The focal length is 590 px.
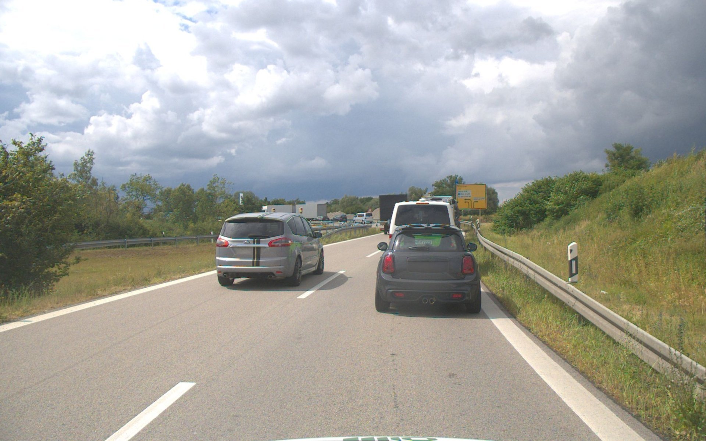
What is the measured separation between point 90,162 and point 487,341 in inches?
2675

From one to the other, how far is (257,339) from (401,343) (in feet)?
6.03

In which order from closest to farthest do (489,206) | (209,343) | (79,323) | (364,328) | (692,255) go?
(209,343) → (364,328) → (79,323) → (692,255) → (489,206)

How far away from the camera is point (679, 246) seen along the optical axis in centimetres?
1632

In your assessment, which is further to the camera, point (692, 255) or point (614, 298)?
point (692, 255)

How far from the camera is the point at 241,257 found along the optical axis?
12.2m

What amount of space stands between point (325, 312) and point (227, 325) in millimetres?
1820

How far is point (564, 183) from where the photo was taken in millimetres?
50025

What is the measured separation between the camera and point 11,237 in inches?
667

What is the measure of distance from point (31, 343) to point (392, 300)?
503 cm

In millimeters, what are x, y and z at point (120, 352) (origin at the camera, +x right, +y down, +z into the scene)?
(-2725, 1481, 6792)

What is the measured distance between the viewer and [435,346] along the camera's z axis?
23.6ft

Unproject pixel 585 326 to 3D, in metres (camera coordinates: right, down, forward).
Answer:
(3.08, 1.42, 8.08)

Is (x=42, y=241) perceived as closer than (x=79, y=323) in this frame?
No

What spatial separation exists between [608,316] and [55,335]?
7.59m

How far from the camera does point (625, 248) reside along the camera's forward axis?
20.2m

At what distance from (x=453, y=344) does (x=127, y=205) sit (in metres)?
70.8

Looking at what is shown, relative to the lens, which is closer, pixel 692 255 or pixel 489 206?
pixel 692 255

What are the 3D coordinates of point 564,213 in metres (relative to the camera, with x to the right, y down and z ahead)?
(17.22, -0.25, 49.55)

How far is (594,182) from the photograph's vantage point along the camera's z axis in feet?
160

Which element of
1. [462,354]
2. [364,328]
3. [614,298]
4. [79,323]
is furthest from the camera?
[614,298]

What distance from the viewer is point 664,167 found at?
39.1m

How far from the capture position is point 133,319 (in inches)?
359
